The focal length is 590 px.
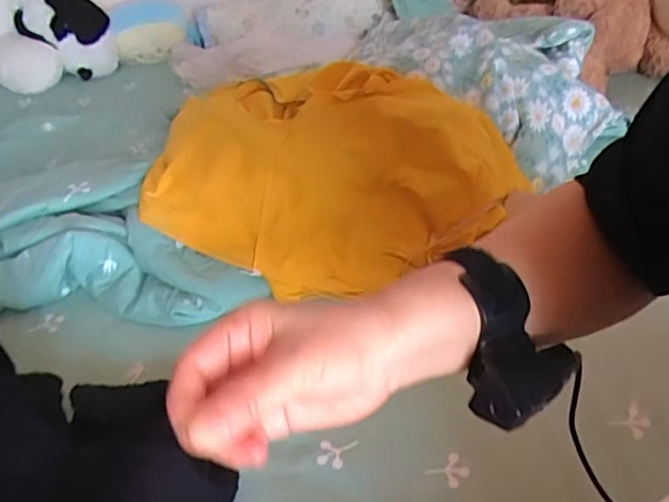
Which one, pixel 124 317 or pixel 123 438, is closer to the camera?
pixel 123 438

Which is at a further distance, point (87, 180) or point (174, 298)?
point (87, 180)

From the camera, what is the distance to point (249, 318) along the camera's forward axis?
296 millimetres

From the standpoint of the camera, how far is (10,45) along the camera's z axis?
117.0cm

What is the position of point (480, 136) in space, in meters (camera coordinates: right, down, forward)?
(0.200, -0.157, 0.794)

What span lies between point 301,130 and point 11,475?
513 mm

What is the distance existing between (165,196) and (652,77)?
96.0 cm

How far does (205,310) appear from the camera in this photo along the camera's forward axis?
0.688 metres

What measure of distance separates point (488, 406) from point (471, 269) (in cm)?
7.9

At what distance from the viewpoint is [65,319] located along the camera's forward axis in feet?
2.343

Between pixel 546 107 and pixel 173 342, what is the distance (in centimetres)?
61.3

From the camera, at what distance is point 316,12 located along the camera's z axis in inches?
48.78

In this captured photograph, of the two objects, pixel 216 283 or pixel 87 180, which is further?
pixel 87 180

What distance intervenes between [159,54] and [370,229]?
0.766 metres

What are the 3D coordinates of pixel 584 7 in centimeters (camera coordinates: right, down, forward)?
(48.3, -47.1, 111.4)

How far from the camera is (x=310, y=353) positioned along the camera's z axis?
0.280 meters

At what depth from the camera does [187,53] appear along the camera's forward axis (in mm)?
1185

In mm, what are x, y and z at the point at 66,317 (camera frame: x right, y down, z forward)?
(-320, 80, 716)

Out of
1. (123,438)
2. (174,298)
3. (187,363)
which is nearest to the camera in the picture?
(187,363)

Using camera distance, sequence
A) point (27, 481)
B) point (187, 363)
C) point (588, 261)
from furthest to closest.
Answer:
point (27, 481), point (588, 261), point (187, 363)

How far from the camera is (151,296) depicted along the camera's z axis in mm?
704

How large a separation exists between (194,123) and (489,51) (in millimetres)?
443

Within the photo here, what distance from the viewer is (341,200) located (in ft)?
2.450
